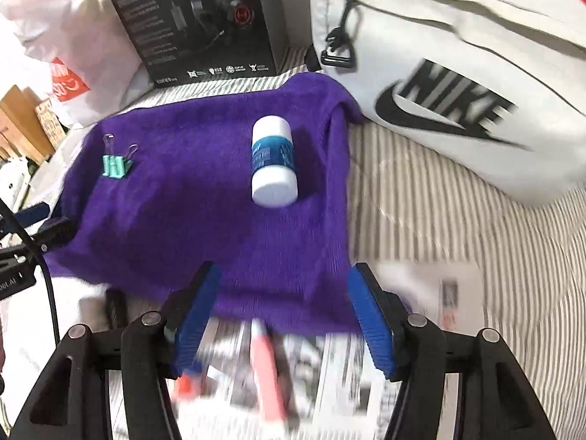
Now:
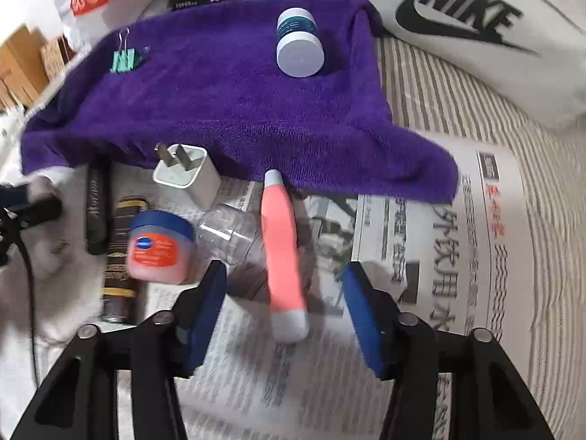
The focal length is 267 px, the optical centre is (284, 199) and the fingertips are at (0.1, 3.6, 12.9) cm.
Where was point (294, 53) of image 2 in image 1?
[268, 189]
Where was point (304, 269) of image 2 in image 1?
[285, 392]
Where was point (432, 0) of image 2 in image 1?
[413, 93]
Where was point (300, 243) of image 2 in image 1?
[281, 374]
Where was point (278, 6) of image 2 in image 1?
[252, 103]
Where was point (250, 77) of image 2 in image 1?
[231, 202]
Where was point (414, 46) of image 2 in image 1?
[397, 134]
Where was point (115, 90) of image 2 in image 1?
[112, 203]
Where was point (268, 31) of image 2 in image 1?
[246, 133]
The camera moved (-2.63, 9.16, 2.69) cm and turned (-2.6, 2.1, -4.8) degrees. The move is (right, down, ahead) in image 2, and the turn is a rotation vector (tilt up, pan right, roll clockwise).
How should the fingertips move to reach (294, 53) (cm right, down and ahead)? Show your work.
Same point in image 1: (268, 189)
Lens distortion: too large to triangulate
Estimated depth ≈ 17.6 cm
Right of the camera ≈ 0.7 cm
Down from the camera ≈ -10.8 cm
Offset = (right, down, depth) - fingertips = (0.7, -10.8, 17.6) - (0.1, 3.6, 12.9) = (0.6, -14.4, 4.7) cm
Between the fingers? no
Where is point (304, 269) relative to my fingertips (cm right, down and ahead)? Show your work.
Same point in image 1: (285, 392)
Lens distortion: too large to triangulate
Estimated depth ≈ 12.8 cm
Right of the camera = (x - centre x) * depth / focal length = (304 - 284) * 12.8 / 267 = 1.0 cm
Down from the camera = (y - centre y) * depth / focal length = (269 - 199) * 12.8 / 267 = 3.4 cm
Offset = (right, down, depth) - fingertips = (1.0, 3.4, 12.8) - (0.1, 3.6, 12.9) = (0.9, -0.2, -0.1) cm
Between the fingers? yes
